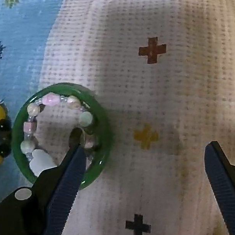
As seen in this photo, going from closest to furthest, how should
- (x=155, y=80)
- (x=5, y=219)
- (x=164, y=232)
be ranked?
(x=5, y=219) < (x=164, y=232) < (x=155, y=80)

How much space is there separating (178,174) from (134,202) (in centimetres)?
3.2

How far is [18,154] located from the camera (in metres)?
0.159

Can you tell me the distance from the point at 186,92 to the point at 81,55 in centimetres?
7.9

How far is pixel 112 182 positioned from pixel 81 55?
0.299ft

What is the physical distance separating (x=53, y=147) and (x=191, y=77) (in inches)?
4.07

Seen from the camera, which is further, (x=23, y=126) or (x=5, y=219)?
(x=23, y=126)

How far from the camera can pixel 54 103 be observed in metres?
0.162

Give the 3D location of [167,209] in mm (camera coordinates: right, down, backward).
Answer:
(29, 56, -134)

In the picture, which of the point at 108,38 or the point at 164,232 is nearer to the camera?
the point at 164,232

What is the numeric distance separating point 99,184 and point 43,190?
0.217 feet

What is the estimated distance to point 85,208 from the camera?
0.143 meters

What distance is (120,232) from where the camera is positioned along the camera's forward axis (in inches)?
5.35

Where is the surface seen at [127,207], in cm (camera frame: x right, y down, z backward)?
(0.5, 5.5, -13.9)

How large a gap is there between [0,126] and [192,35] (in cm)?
15.8

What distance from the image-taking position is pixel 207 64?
149mm

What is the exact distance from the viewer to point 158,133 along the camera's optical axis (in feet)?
0.476

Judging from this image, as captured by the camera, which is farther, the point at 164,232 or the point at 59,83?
the point at 59,83

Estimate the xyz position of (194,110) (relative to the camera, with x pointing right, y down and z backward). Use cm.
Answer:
(4.8, -0.4, -14.4)

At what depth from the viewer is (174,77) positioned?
0.151m

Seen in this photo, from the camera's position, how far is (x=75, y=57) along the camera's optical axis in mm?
168

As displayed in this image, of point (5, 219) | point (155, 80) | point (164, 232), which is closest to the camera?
point (5, 219)

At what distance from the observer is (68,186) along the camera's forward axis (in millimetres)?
94
